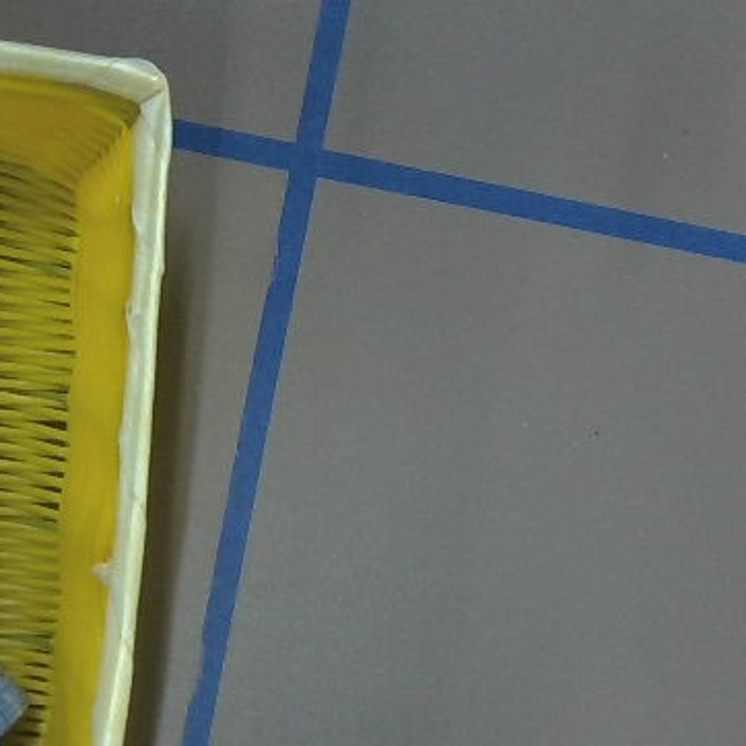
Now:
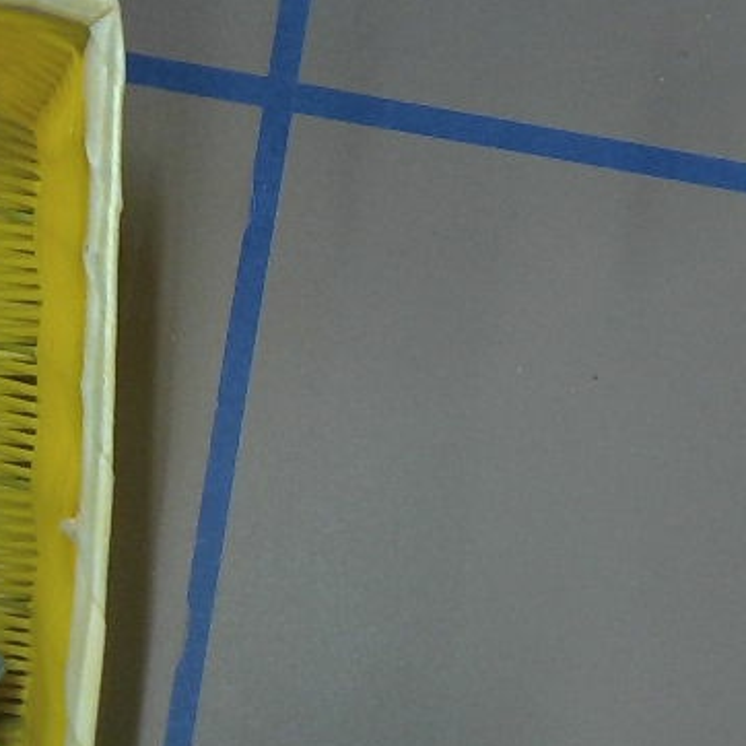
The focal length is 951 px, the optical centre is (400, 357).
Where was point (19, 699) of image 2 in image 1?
[37, 732]
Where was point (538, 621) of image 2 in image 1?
[538, 664]
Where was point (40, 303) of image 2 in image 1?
[73, 354]
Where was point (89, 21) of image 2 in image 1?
[140, 100]
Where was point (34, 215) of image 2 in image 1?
[71, 270]
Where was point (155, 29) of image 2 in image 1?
[189, 95]
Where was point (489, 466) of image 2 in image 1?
[494, 515]
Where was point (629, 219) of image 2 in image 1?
[631, 284]
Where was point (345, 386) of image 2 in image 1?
[359, 436]
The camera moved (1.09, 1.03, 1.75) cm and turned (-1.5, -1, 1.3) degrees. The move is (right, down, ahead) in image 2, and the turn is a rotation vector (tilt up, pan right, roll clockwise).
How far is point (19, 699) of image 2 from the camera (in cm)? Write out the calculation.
Same point in image 1: (37, 732)
Lens distortion: small
Corrected for the turn = (37, 732) rotated by (1.5, 1, -1.3) degrees = (68, 709)
Shift in x = 68 - 19 = 49 px
Pixels from centre = 68 - 400 = -332 px
Depth = (focal length · move right - pixels from centre · move ahead) / shift = (951 · 1.09 - (-332) · 1.75) / 49 = (1036.59 - (-581)) / 49 = 1617.59 / 49 = 33.0 cm
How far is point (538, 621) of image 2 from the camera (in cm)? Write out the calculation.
Same point in image 1: (538, 664)
Lens distortion: small
Corrected for the turn = (538, 664) rotated by (1.5, 1, -1.3) degrees = (560, 634)
Shift in x = 560 - 538 = 22 px
Pixels from centre = 560 - 400 = 160 px
Depth = (focal length · move right - pixels from centre · move ahead) / shift = (951 · 1.09 - 160 · 1.75) / 22 = (1036.59 - 280) / 22 = 756.59 / 22 = 34.4 cm
